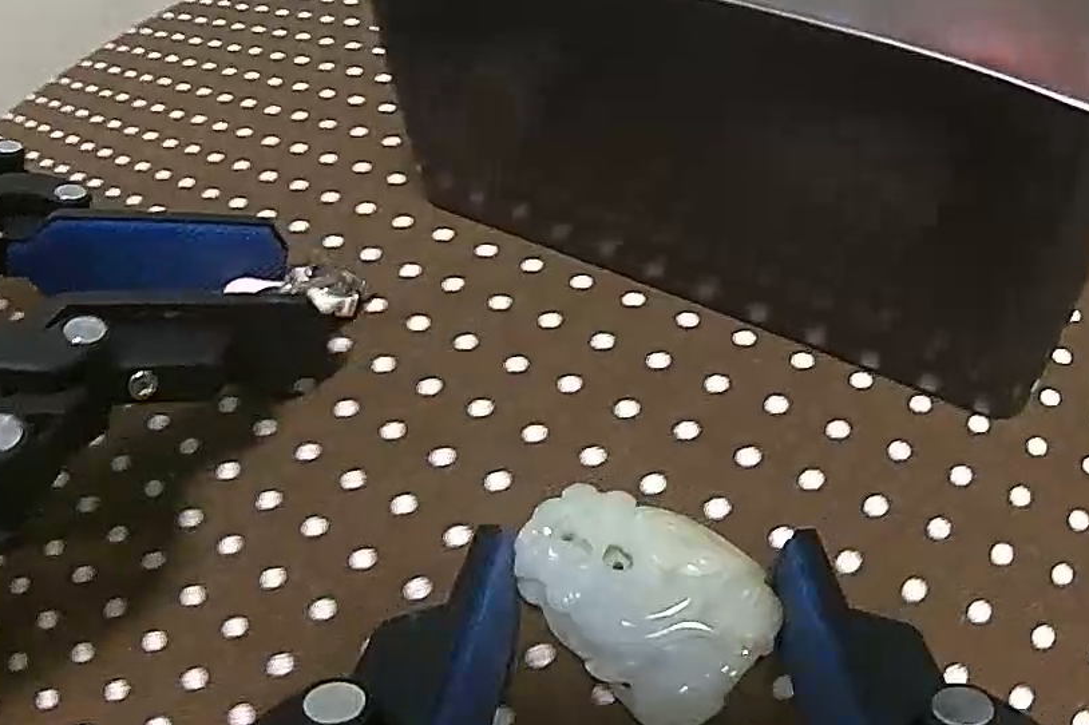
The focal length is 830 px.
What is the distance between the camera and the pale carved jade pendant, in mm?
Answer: 115 millimetres
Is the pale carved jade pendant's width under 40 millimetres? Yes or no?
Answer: yes
